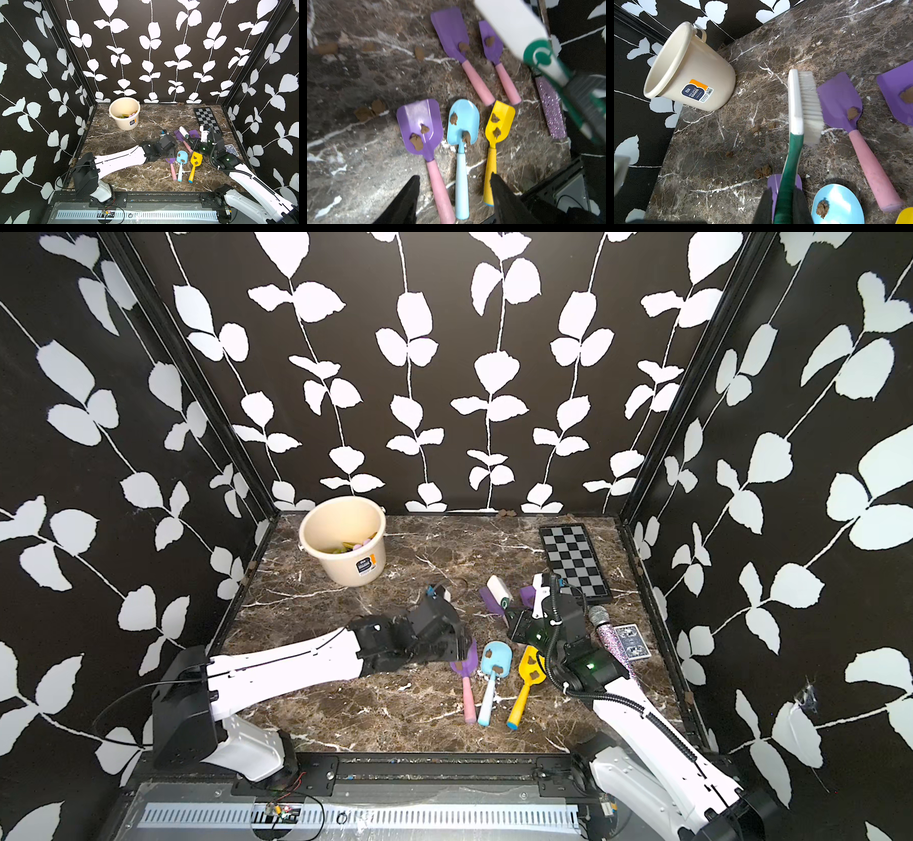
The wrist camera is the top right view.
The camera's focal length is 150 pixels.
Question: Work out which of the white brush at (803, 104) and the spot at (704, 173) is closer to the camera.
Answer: the white brush at (803, 104)

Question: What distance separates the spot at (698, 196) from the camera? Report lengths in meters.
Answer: approx. 0.451 m

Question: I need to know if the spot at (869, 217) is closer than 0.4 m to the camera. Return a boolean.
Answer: true

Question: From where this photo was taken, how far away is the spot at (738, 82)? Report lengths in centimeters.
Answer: approx. 52.0 cm

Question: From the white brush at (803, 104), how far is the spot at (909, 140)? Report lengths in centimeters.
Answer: approx. 17.9 cm

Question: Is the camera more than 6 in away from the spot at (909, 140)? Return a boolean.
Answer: true

